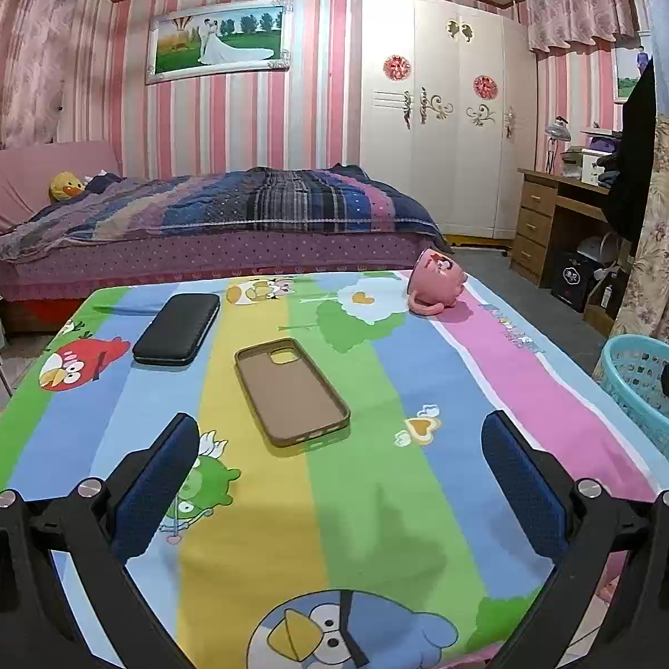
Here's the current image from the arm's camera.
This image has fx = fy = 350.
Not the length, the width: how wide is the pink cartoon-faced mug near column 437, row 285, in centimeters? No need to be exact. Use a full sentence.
The true width of the pink cartoon-faced mug near column 437, row 285 is 8 centimeters.

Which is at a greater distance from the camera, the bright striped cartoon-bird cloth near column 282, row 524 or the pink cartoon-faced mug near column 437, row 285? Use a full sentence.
Given the bright striped cartoon-bird cloth near column 282, row 524 and the pink cartoon-faced mug near column 437, row 285, the farther one from the lens is the pink cartoon-faced mug.

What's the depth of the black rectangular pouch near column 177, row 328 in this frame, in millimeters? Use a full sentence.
Seen from the camera, the black rectangular pouch near column 177, row 328 lies at a depth of 403 millimeters.

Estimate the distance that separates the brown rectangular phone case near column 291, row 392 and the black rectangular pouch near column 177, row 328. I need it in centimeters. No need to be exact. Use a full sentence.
The actual distance between the brown rectangular phone case near column 291, row 392 and the black rectangular pouch near column 177, row 328 is close to 18 centimeters.

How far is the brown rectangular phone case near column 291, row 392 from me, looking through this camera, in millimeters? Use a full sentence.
The brown rectangular phone case near column 291, row 392 has a depth from the camera of 329 millimeters.

